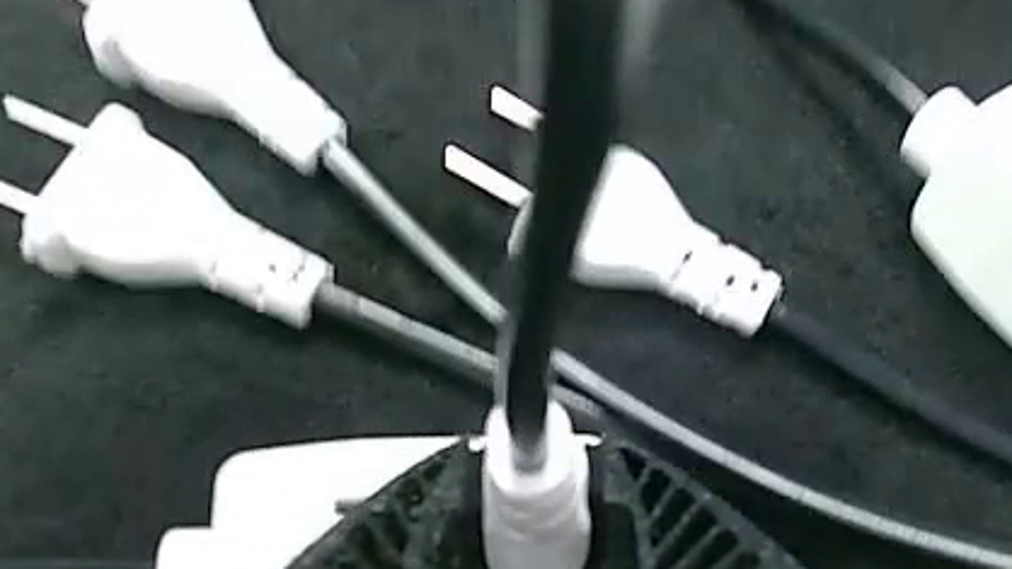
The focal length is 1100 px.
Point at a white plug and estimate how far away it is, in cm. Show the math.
Pixel: (127, 211)
Edge pixels: (104, 277), (193, 162)
Span in the image = sqrt((193 - 104)**2 + (277 - 162)**2) = 145 px
Physical span ~ 2.0 cm
Distance = focal length * physical span / span in the image = 1100 * 2.0 / 145 = 15.2 cm
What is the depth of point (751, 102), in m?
0.18
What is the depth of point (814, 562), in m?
0.15
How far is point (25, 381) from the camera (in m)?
0.15
